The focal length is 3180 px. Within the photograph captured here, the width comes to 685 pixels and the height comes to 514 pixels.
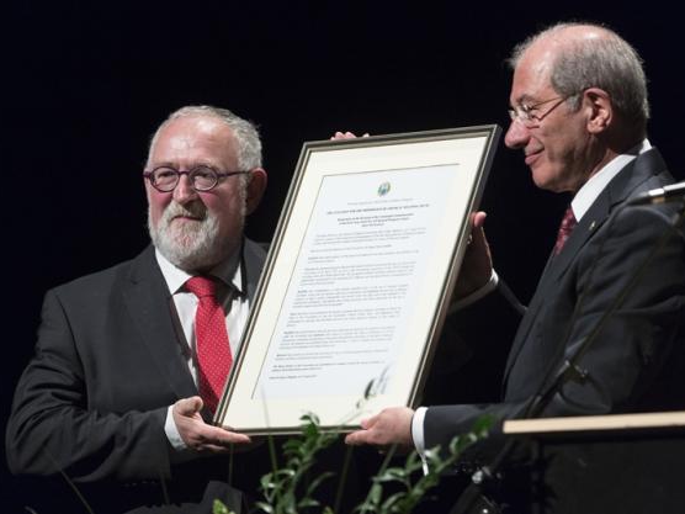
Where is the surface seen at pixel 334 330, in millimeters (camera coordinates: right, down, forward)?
(-19, 180, 7731)

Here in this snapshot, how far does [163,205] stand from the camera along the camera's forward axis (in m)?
9.05

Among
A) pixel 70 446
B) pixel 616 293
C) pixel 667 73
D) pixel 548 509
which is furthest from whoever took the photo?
pixel 667 73

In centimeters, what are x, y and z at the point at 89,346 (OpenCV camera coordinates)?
(-69, 25, 868)

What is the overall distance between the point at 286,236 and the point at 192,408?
532 mm

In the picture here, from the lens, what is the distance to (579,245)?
729cm

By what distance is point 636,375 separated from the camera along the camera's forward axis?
6685 mm

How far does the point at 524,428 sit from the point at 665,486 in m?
0.27

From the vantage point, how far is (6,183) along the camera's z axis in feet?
36.3

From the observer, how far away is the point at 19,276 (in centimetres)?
1106

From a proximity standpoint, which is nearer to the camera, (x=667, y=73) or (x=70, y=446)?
(x=70, y=446)

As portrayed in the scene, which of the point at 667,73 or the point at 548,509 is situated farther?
the point at 667,73

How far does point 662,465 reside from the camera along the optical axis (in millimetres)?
5642

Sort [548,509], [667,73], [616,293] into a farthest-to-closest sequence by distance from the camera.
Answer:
[667,73] > [616,293] > [548,509]

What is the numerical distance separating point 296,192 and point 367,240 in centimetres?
48

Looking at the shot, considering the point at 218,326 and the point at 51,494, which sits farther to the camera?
the point at 51,494

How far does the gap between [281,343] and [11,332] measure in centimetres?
333

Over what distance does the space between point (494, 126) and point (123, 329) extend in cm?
140

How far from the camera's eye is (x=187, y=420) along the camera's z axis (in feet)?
26.2

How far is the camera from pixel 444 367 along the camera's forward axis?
869 centimetres

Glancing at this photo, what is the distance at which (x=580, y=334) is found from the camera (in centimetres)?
690

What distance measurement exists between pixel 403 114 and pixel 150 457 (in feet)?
8.86

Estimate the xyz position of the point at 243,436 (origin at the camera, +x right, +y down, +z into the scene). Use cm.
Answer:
(-24, 43, 765)
